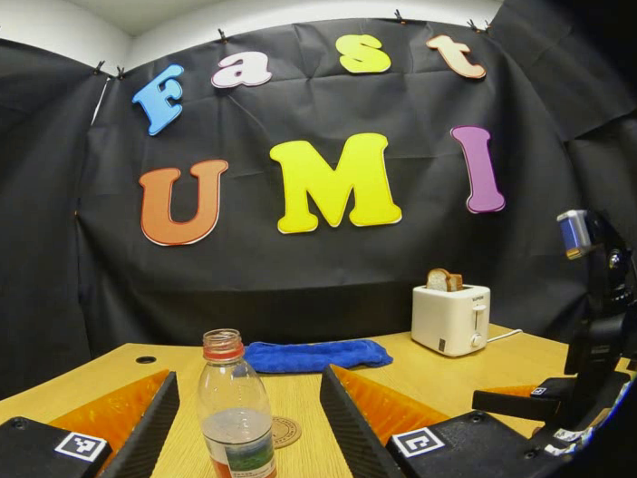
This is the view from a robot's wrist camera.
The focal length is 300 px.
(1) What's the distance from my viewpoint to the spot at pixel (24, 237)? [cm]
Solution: ~48.8 centimeters.
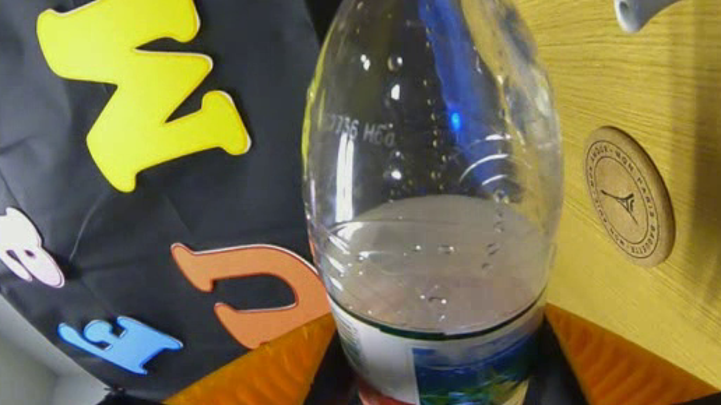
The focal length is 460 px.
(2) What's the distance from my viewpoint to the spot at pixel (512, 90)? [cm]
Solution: ~8.0 centimeters.
